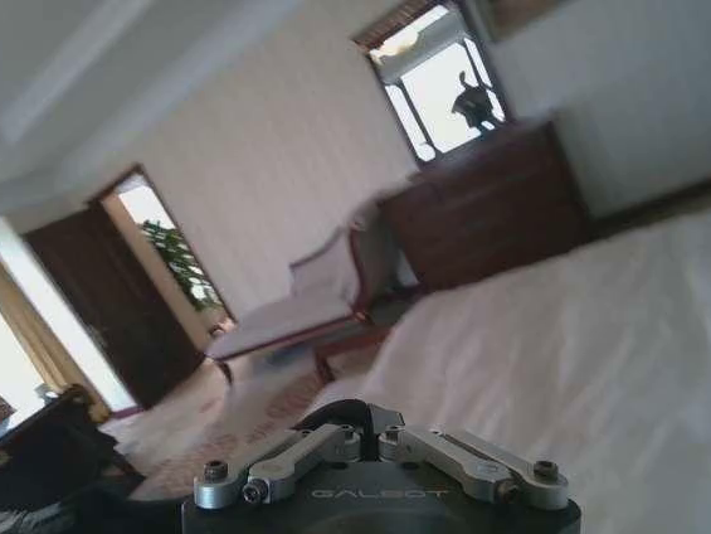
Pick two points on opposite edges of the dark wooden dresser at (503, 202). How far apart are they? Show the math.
True span ~ 111.4 cm
Endpoints: (399, 244), (572, 175)
Span in pixels = sqrt((572 - 399)**2 + (244 - 175)**2) = 186 px
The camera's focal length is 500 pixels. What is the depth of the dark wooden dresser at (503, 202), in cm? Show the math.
Depth = focal length * true span / span in pixels = 500 * 111.4 / 186 = 299.5 cm
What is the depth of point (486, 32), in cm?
298.8
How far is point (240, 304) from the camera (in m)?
4.732
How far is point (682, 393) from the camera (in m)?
0.822
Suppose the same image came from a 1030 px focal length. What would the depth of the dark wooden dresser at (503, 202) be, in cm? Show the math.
Depth = focal length * true span / span in pixels = 1030 * 111.4 / 186 = 616.9 cm
